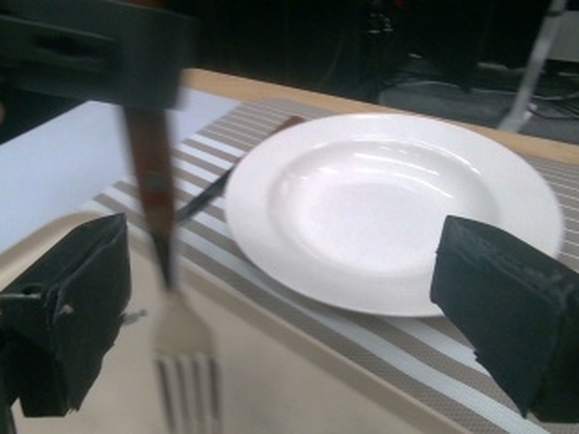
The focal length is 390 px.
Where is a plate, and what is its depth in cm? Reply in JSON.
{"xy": [344, 190], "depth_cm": 31.6}
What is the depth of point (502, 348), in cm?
7.4
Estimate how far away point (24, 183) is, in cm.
40.0
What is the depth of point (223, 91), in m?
0.551
